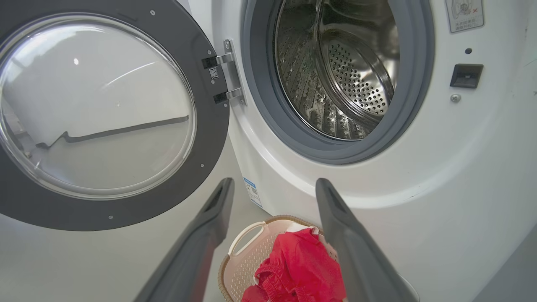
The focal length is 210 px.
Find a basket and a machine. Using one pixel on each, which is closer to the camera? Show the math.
Basket: at (241, 262), depth ≈ 43.7 cm
Machine: at (366, 93), depth ≈ 58.5 cm
Comparison: 43.7 < 58.5
Closer to the camera: basket
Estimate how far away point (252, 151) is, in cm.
52.2
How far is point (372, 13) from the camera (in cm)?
46.4
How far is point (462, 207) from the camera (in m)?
0.216
